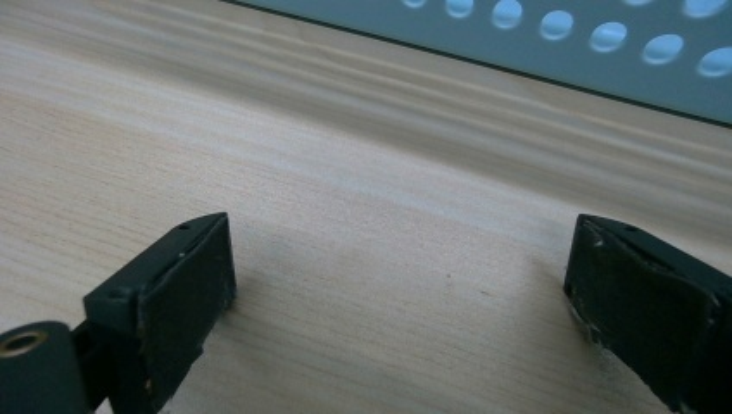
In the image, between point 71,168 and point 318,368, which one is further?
point 71,168

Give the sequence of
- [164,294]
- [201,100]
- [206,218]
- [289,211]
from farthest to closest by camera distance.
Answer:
[201,100], [289,211], [206,218], [164,294]

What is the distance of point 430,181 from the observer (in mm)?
114

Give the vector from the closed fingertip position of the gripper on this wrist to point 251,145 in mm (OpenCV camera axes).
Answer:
(-46, -26, 9)

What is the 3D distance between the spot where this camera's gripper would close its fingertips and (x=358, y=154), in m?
0.03

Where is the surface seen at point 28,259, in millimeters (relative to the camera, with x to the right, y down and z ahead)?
(-94, 15, 104)

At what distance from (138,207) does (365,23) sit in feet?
0.33

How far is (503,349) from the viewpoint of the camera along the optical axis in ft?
0.30

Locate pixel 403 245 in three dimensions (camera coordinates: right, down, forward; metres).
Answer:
(0.010, 0.011, 0.105)

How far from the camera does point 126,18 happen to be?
15.1cm

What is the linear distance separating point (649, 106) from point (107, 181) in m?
0.18

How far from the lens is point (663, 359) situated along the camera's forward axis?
63 millimetres

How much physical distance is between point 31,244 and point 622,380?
160 mm

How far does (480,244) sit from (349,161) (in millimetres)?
47

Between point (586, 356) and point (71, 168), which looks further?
point (71, 168)

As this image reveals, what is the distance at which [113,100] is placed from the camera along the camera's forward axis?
131 mm

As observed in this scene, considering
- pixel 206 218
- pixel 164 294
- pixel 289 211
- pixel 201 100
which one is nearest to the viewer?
pixel 164 294

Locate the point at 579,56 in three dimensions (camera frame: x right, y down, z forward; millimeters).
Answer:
(68, -48, 118)

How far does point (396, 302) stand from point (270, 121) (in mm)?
72

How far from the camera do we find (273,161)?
0.12m

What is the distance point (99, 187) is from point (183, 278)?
7.3cm

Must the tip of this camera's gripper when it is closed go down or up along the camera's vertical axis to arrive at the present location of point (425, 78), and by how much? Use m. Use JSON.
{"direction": "up", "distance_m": 0.052}

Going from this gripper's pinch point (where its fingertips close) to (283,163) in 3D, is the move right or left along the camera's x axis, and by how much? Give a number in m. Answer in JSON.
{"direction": "left", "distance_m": 0.034}

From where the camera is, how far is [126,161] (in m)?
0.12

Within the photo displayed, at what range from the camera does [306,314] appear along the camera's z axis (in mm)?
96

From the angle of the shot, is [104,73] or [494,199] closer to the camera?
[494,199]

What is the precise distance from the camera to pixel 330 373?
0.295 ft
